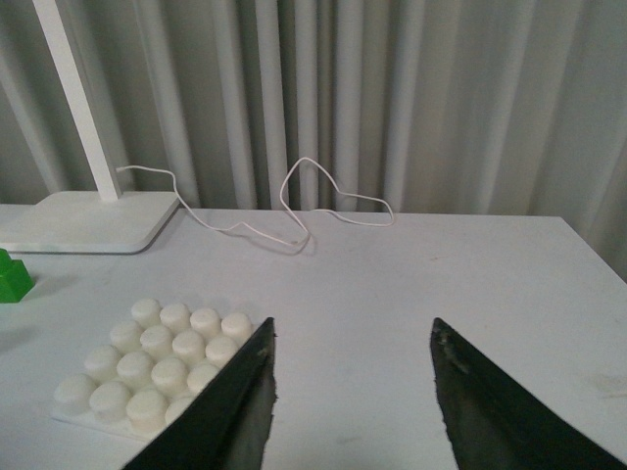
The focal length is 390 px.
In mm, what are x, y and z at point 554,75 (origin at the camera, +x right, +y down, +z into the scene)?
(330, -225, 528)

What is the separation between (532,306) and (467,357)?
0.37 meters

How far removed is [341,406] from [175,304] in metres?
0.18

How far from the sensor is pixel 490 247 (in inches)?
19.66

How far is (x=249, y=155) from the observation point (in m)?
0.59

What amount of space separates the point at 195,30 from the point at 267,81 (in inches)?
4.88

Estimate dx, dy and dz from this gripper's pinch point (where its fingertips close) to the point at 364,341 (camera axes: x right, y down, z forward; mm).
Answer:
(40, 72, 262)

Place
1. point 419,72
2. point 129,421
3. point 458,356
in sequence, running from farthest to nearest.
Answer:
1. point 419,72
2. point 129,421
3. point 458,356

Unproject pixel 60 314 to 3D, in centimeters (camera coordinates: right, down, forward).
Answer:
(-26.0, 7.7, 39.7)

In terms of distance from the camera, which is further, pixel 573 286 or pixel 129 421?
pixel 573 286

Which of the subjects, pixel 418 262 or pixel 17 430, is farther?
pixel 418 262

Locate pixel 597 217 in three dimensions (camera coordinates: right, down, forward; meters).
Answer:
(0.416, -0.032, 0.568)

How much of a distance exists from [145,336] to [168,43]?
39.1cm

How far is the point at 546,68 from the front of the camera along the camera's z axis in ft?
1.71

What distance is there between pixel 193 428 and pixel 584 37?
0.65 m

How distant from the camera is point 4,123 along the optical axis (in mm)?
608

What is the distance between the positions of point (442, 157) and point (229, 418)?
0.59m

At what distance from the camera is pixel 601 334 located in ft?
1.20

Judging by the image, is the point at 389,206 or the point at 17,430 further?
the point at 389,206

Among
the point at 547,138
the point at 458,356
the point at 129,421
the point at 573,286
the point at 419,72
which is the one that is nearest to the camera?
the point at 458,356

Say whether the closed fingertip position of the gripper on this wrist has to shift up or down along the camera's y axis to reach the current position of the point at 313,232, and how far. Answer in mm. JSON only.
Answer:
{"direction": "up", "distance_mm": 32}

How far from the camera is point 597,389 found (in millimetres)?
314

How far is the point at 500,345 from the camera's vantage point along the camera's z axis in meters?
0.35

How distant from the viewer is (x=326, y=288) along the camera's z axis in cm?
43.1

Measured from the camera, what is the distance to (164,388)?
29.5 cm

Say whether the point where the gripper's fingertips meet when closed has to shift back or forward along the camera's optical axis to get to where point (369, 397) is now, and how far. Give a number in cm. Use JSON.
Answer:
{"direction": "forward", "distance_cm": 21.1}

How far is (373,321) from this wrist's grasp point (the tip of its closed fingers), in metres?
0.29
